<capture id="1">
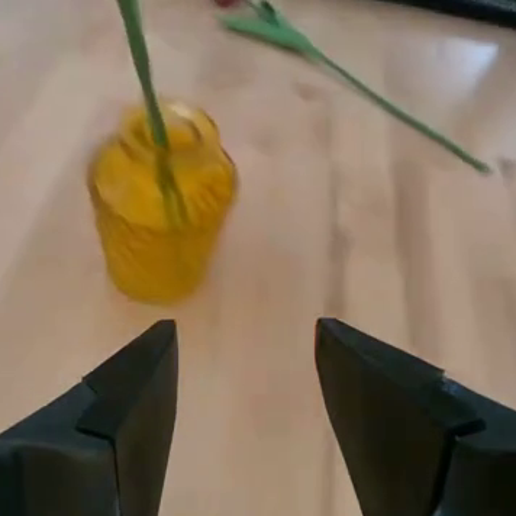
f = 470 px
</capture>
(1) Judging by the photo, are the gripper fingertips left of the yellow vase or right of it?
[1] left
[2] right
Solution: 2
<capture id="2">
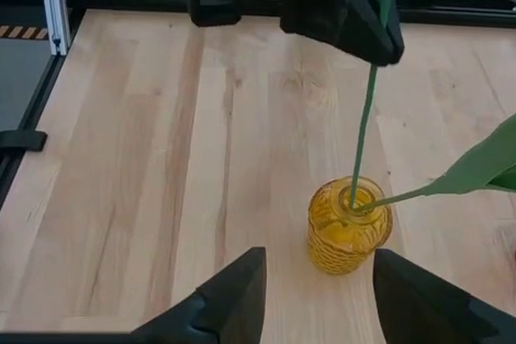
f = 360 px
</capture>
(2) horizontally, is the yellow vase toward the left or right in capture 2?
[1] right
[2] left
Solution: 1
